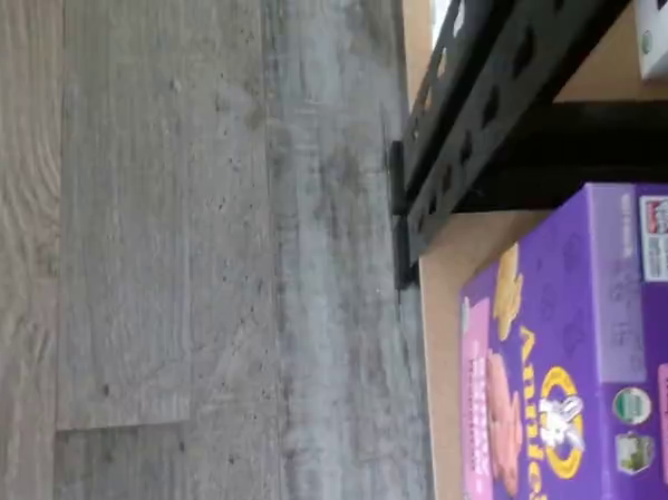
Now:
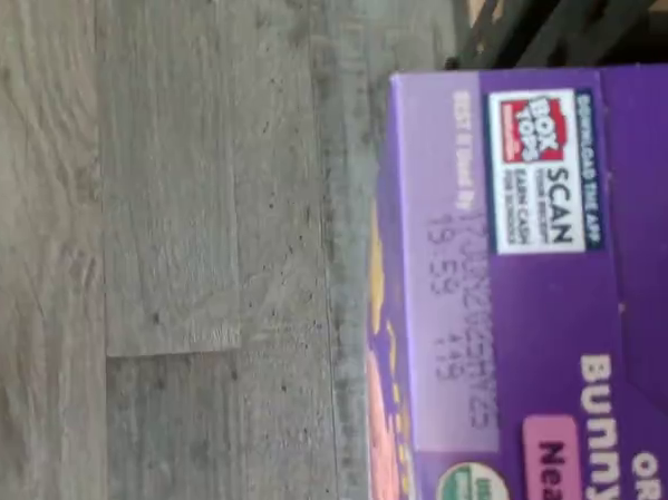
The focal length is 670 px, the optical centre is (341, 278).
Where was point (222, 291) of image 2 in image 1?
[173, 362]
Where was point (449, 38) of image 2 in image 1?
[396, 123]
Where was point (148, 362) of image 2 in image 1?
[97, 435]
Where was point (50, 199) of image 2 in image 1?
[9, 273]
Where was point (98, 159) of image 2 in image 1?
[58, 234]
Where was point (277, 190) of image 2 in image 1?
[230, 264]
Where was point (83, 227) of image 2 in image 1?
[39, 300]
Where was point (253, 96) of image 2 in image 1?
[210, 175]
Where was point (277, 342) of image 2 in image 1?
[226, 413]
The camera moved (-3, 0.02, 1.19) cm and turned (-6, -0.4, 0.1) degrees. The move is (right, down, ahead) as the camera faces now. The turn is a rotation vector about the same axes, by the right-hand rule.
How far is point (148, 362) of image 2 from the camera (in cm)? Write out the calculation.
Match in image 1: (97, 435)
Lens distortion: small
With the camera's turn undone = (97, 435) rotated by (6, 0.4, -0.1) degrees = (107, 363)
Parallax in x = 107 - 148 = -41 px
Pixels from centre = 107 - 341 = -234 px
Depth = (focal length * move right - pixels from centre * move ahead) / parallax = (670 * (-3) - (-234) * 1.19) / (-41) = (-2010 - (-278.46)) / (-41) = -1731.54 / (-41) = 42.2 cm
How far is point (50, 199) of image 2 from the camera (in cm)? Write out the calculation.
Match in image 1: (9, 273)
Lens distortion: small
With the camera's turn undone = (9, 273) rotated by (6, 0.4, -0.1) degrees = (13, 203)
Parallax in x = 13 - 50 = -37 px
Pixels from centre = 13 - 341 = -328 px
Depth = (focal length * move right - pixels from centre * move ahead) / parallax = (670 * (-3) - (-328) * 1.19) / (-37) = (-2010 - (-390.32)) / (-37) = -1619.68 / (-37) = 43.8 cm
